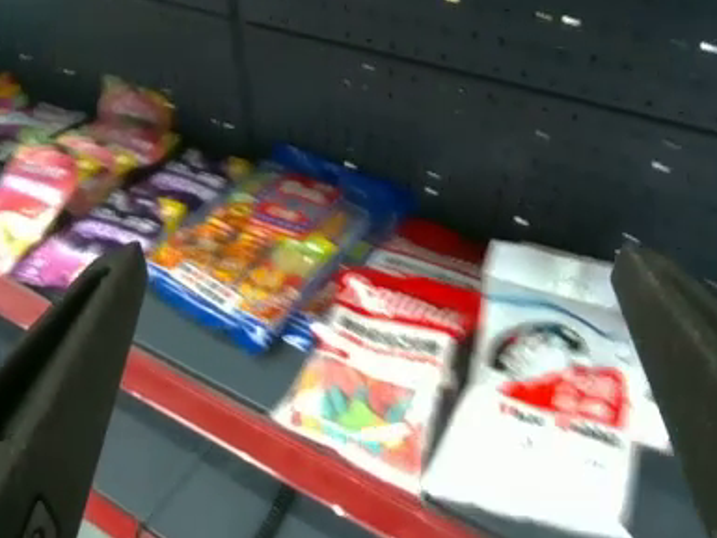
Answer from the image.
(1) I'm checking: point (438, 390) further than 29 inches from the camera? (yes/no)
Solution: No.
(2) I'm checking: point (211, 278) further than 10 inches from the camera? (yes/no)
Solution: Yes.
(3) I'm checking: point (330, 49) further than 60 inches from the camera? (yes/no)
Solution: No.
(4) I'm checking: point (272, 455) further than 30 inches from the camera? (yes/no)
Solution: No.
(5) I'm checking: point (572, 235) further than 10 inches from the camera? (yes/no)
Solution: Yes.
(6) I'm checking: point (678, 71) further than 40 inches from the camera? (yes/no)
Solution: No.
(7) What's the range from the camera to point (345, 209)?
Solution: Around 24.4 inches.
